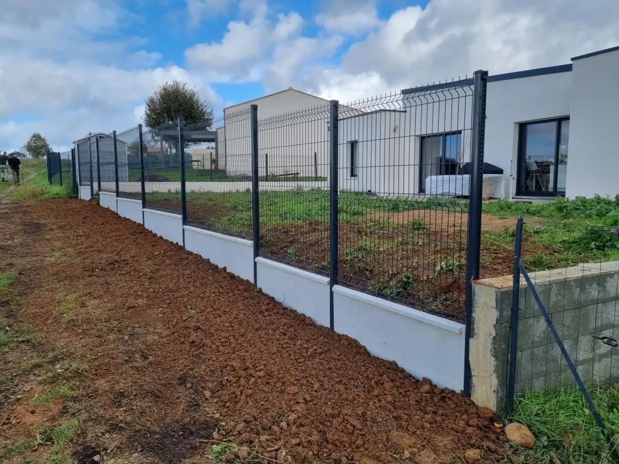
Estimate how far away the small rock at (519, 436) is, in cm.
294.7
